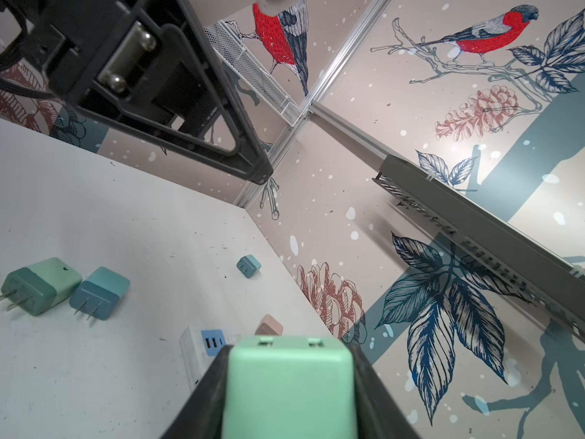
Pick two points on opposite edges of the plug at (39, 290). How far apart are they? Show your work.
Actual span ~ 4.4 cm
Opposite edges: (26, 267), (49, 307)
Span in the image = sqrt((49 - 26)**2 + (307 - 267)**2) = 46 px
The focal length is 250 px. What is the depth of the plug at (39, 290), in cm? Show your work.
Depth = focal length * actual span / span in the image = 250 * 4.4 / 46 = 23.9 cm
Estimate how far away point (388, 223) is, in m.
0.648
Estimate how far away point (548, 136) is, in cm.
50.9
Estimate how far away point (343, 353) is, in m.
0.079
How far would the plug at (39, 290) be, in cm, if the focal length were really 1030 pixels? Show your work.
Depth = focal length * actual span / span in the image = 1030 * 4.4 / 46 = 98.5 cm
